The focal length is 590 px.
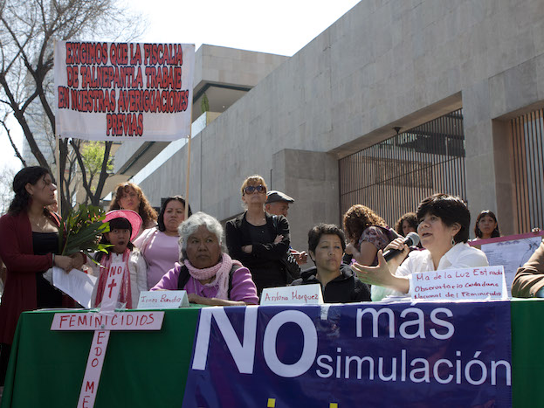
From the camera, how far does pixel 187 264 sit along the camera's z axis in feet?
12.4

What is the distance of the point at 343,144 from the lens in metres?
14.7

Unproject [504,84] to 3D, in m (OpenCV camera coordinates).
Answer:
(3.86, -1.99, 9.77)

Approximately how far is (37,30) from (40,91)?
155 centimetres

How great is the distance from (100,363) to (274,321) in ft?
3.05

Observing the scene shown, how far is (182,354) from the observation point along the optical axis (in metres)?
2.76

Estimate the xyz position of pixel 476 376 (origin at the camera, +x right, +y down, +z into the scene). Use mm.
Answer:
(732, 616, 2109)

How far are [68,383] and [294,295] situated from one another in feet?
4.16

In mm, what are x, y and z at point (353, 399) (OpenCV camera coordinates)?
(317, 763, 2300)

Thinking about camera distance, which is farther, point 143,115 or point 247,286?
point 143,115

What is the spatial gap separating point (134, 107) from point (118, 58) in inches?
22.4

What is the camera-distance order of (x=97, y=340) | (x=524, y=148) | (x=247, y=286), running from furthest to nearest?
(x=524, y=148) → (x=247, y=286) → (x=97, y=340)

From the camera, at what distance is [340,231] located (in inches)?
159

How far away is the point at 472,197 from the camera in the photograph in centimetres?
1028

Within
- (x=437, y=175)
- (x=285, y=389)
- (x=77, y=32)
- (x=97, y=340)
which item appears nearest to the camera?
(x=285, y=389)

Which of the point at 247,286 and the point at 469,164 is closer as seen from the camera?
the point at 247,286

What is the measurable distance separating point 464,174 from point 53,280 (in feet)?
29.6

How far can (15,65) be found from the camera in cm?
1530

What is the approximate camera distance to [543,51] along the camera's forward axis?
30.3 feet

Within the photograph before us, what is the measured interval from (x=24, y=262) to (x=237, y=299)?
5.10ft

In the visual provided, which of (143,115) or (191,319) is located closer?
(191,319)

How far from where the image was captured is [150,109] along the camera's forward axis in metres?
6.18

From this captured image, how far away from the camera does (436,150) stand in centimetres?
1211
